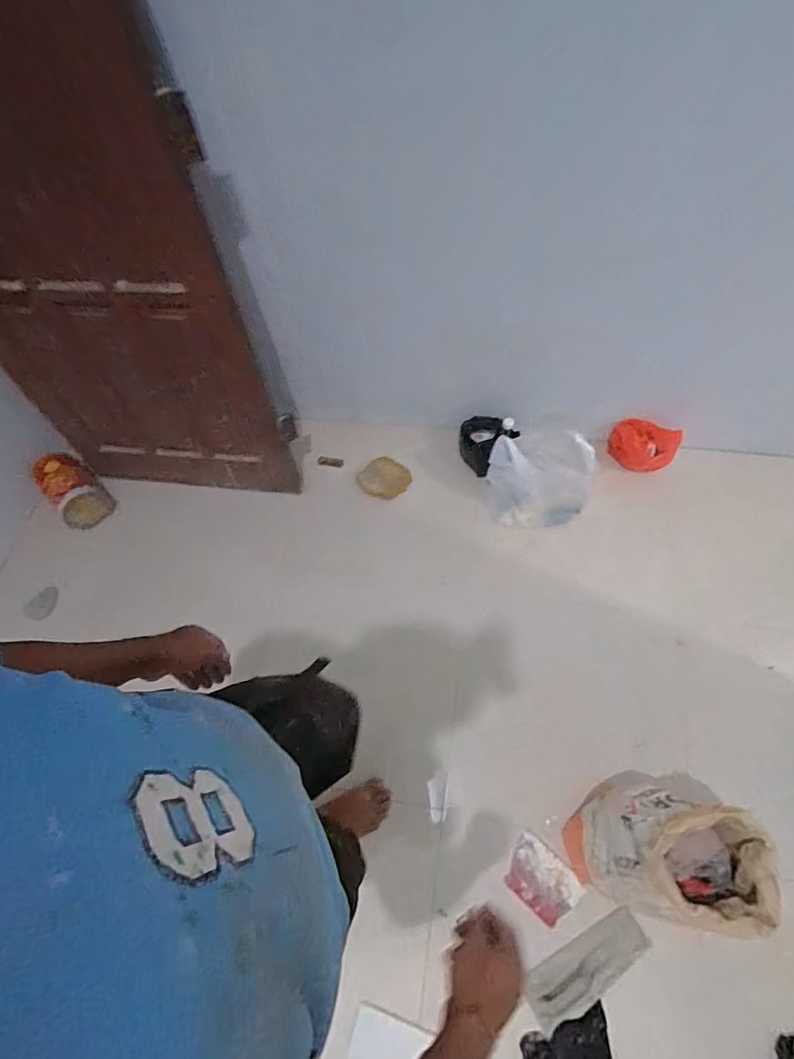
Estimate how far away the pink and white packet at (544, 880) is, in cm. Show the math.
Edge pixels: (515, 843), (576, 905)
Real span ≈ 21.1 cm
Span in the image = √((576 - 515)² + (905 - 843)²) = 87 px
Focal length ≈ 470 px
Depth = focal length × real span / span in the image = 470 × 21.1 / 87 = 114.0 cm
